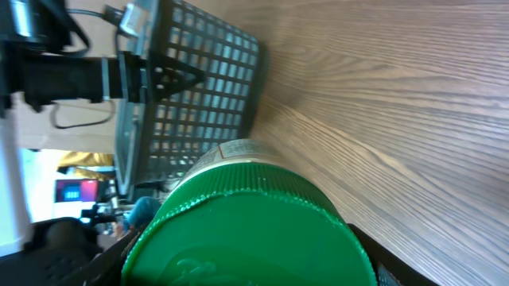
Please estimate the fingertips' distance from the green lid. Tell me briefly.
The distance separating the green lid from the fingertips is 0.033 metres.
